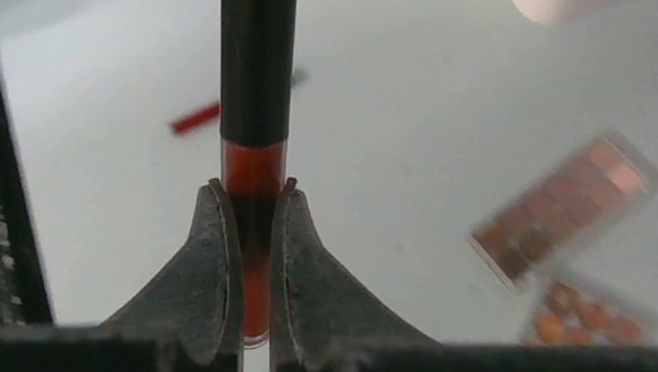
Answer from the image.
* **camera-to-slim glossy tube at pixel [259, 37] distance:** 11.0 centimeters
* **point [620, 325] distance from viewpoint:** 45.3 centimeters
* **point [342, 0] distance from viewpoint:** 54.6 centimeters
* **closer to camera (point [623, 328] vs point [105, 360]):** point [105, 360]
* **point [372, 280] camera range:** 46.7 centimeters
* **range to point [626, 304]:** 46.2 centimeters
